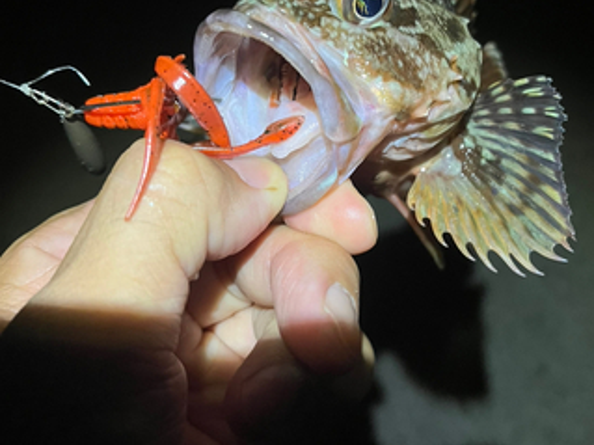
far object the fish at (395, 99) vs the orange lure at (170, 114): fish
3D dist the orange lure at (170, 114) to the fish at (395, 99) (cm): 6
